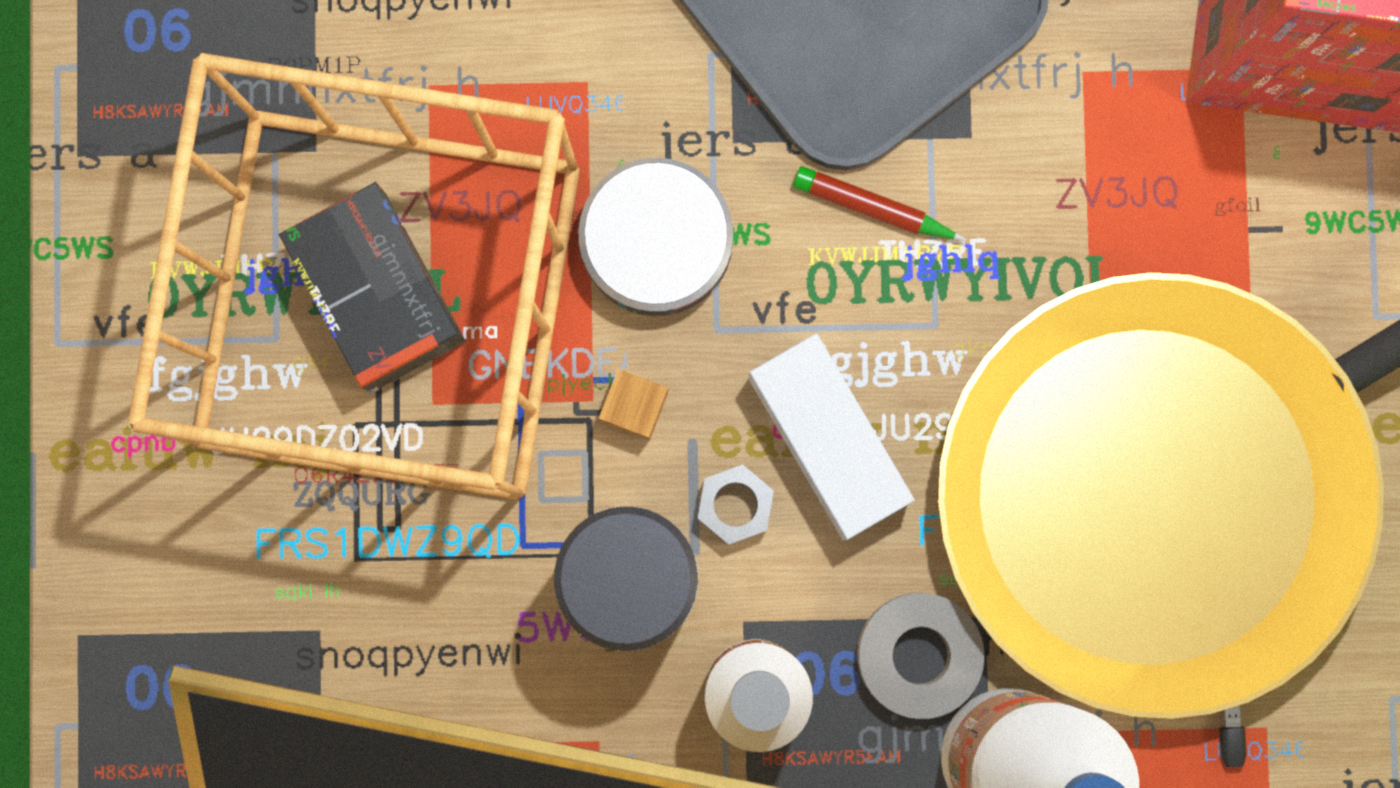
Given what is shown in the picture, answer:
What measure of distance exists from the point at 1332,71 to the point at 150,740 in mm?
730

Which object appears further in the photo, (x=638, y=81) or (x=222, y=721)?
(x=638, y=81)

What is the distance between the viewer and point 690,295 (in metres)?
1.31

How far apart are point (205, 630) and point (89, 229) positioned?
235 mm

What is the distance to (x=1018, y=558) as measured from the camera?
133.0cm

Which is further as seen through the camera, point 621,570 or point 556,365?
point 556,365

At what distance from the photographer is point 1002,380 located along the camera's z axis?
1.32 m

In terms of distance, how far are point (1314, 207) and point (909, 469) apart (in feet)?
0.89

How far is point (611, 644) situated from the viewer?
1223 millimetres

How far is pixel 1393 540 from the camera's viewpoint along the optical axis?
1.33m

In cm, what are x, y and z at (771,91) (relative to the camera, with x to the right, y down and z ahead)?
(4.0, -17.0, 135.1)

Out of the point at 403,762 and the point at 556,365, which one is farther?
the point at 556,365

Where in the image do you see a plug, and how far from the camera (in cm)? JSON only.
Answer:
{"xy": [1232, 739], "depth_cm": 131.6}

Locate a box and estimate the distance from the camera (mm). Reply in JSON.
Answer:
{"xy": [372, 288], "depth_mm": 1301}

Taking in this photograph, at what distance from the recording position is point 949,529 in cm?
129.2

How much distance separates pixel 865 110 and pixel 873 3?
6.1cm

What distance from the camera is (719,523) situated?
4.316 feet

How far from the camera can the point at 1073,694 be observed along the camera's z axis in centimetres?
128.4

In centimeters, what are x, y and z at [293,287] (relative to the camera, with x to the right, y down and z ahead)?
(-22.8, -6.0, 134.6)
